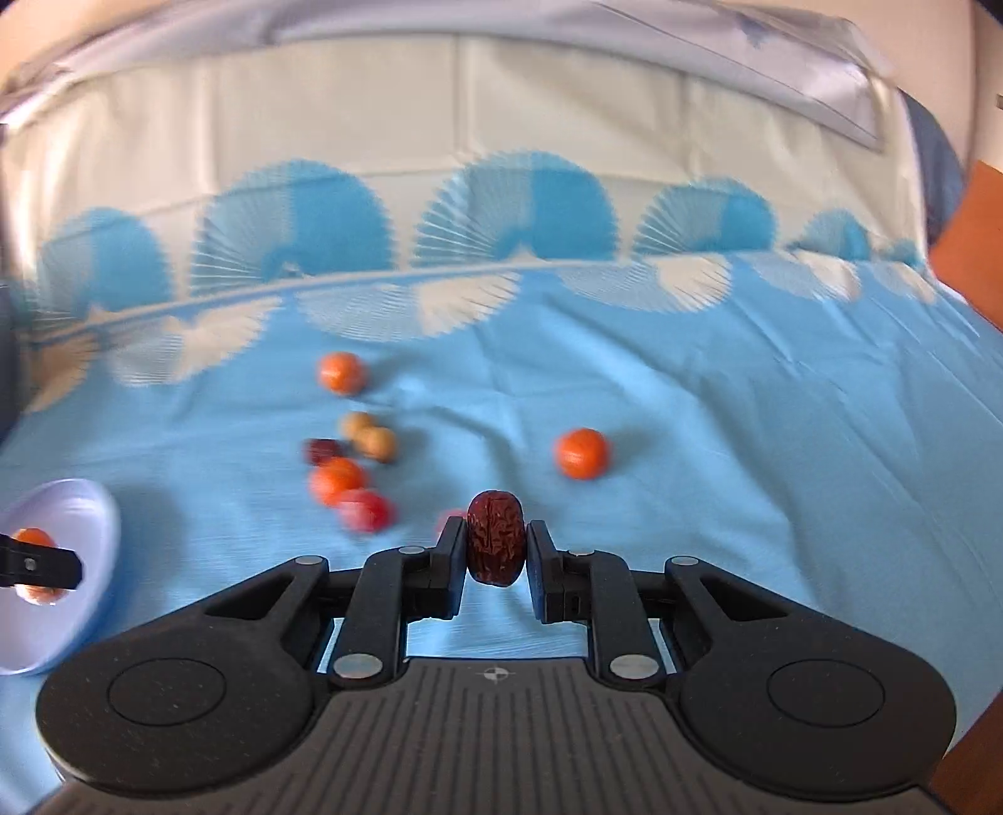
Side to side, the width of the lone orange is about 39 millimetres.
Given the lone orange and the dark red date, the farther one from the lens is the lone orange.
